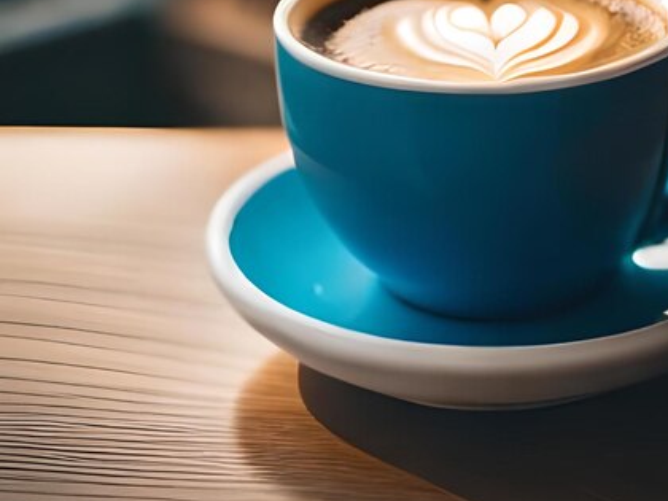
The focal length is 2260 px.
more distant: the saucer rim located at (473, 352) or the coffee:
coffee
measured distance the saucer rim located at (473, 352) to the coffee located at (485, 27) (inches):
4.1
